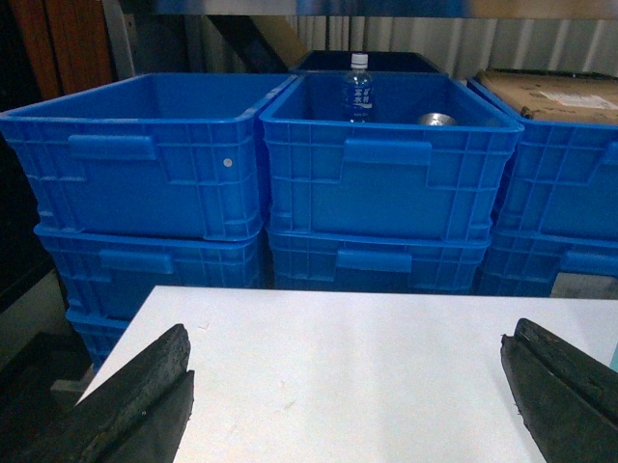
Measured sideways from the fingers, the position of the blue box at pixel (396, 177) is 0.09 meters right.
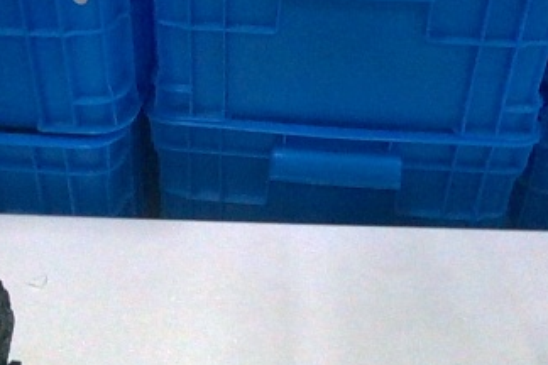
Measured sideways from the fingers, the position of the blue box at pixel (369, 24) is 0.09 meters right.
